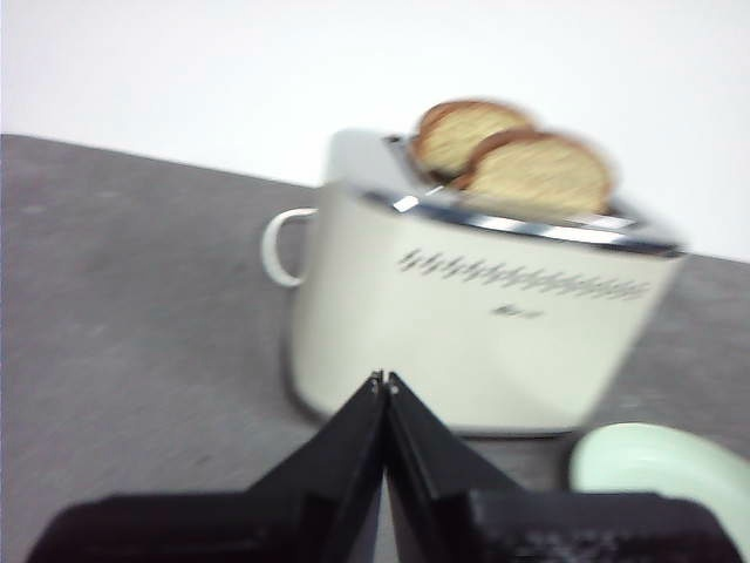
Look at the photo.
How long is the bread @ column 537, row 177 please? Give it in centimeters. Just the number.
9.3
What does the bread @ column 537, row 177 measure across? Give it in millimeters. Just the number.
45
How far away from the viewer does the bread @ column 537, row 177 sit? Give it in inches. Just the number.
13.1
